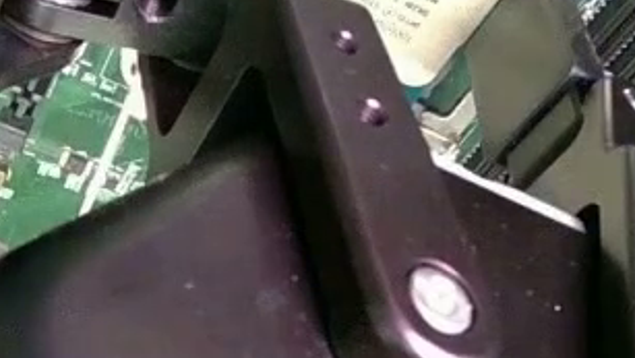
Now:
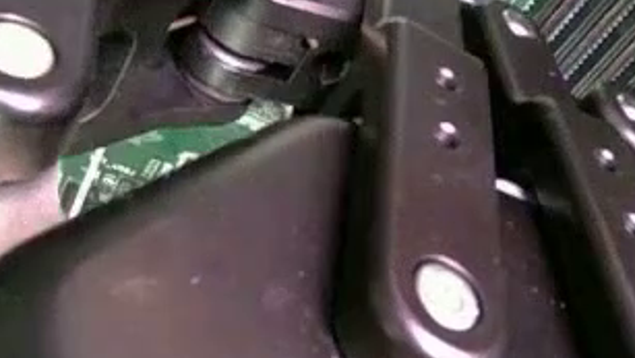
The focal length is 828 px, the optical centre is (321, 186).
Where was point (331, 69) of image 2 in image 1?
moved
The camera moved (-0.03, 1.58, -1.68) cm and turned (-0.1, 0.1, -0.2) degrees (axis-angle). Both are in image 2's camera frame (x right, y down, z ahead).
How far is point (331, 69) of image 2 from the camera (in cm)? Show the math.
In image 1: it moved, so can't triangulate
Estimated depth ≈ 11.2 cm
